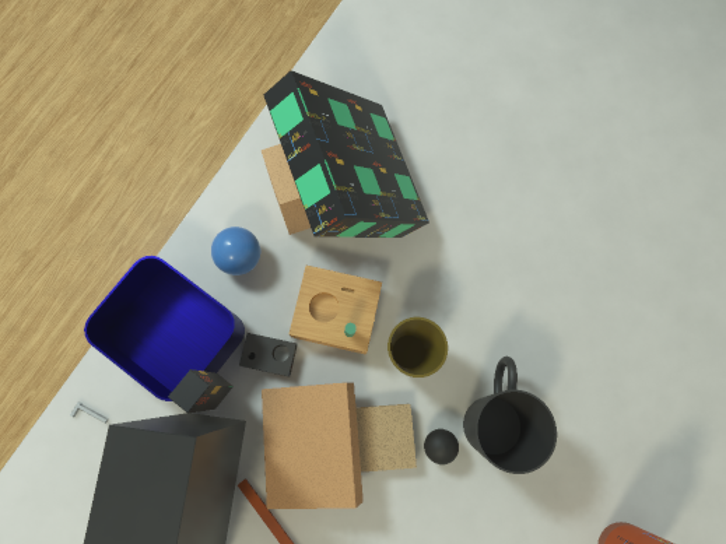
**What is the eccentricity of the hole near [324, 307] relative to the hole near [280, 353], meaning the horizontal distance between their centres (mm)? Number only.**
74

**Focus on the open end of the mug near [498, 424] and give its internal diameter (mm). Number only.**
80

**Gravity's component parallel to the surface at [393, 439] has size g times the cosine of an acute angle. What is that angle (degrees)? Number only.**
90

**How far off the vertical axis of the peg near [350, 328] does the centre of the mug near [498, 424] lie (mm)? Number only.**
202

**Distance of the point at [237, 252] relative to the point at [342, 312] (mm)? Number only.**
141

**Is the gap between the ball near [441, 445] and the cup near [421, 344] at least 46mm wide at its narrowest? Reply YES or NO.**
YES

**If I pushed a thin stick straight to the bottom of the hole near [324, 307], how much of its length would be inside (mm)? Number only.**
10

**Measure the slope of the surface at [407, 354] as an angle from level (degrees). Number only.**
0

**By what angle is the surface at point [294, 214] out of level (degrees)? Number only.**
90

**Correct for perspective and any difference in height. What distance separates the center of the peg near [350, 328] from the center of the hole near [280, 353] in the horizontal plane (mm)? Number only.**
85

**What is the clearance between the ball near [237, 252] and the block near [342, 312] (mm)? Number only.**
58

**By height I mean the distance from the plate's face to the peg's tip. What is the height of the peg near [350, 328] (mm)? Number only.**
37

